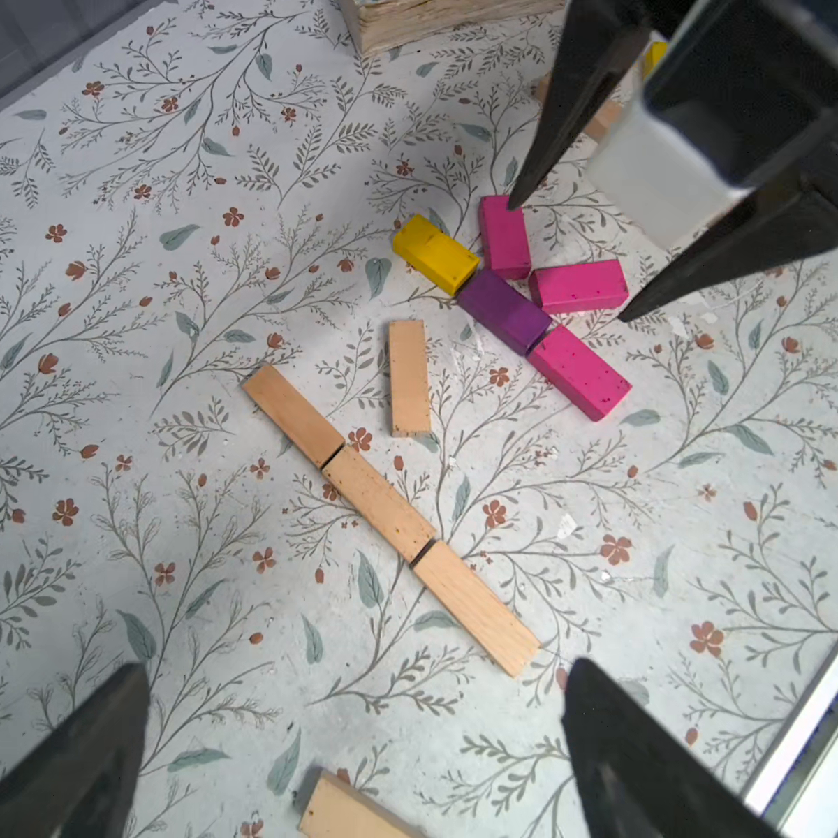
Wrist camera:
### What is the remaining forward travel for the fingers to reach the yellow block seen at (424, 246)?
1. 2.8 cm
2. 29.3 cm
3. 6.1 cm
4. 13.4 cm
2

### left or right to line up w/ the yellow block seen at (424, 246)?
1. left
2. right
2

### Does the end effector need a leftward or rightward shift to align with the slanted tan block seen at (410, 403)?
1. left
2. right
2

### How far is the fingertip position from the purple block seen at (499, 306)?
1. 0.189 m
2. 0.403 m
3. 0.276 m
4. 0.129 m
3

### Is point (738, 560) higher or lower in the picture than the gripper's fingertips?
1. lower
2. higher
2

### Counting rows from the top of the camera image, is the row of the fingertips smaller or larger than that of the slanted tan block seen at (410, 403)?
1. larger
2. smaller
1

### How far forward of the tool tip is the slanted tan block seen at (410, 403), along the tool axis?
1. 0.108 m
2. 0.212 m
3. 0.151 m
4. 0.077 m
2

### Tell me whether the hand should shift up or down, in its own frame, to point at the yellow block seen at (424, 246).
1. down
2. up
2

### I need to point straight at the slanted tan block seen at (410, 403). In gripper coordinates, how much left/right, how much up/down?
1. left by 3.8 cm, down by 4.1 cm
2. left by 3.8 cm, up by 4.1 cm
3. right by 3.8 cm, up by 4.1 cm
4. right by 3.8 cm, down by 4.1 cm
4

